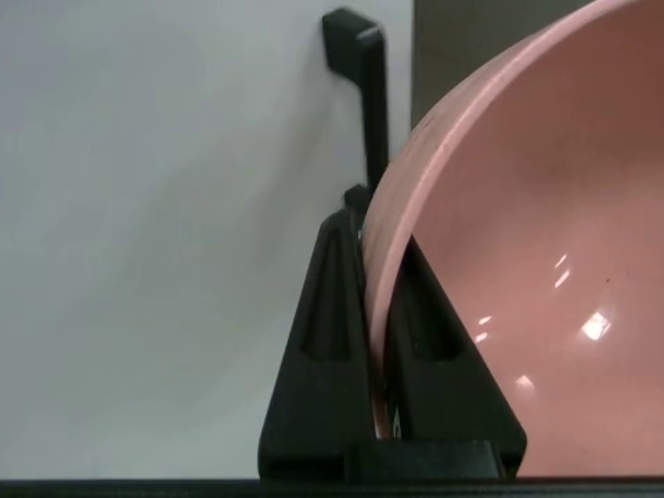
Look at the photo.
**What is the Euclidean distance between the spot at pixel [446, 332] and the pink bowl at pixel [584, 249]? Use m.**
approx. 0.095 metres

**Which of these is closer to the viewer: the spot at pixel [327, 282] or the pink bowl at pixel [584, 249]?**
the spot at pixel [327, 282]

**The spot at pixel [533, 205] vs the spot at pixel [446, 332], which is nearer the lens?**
the spot at pixel [446, 332]

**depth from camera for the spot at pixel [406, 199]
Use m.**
approx. 0.088 metres

